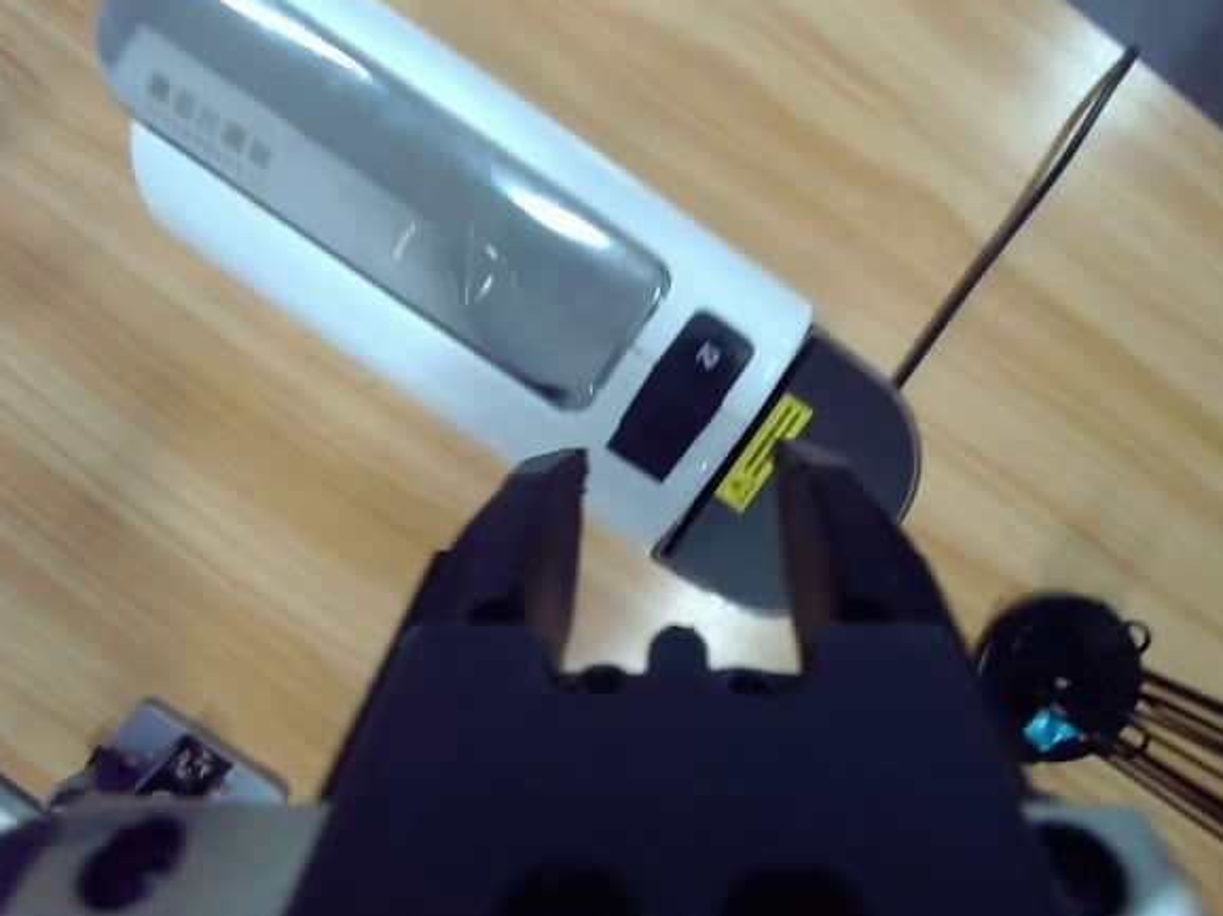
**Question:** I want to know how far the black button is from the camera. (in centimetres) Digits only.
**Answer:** 17.1

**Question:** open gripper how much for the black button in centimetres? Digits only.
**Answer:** 2.0

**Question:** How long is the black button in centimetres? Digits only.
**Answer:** 4.6

